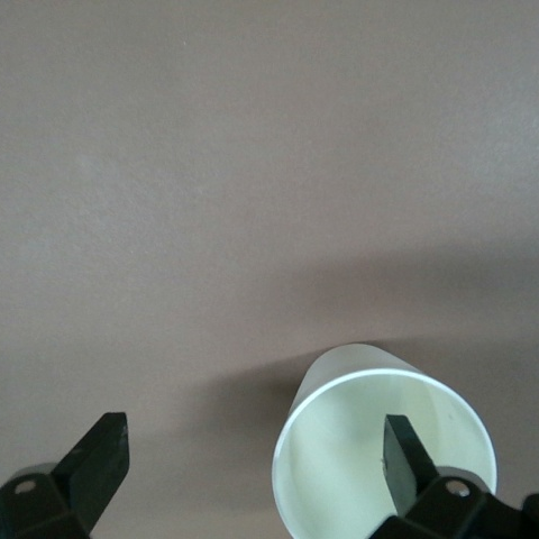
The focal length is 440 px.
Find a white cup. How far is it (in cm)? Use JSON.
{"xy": [322, 493], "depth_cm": 19.2}
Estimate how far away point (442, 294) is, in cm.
22.7
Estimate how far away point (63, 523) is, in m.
0.085
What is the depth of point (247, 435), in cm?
23.4
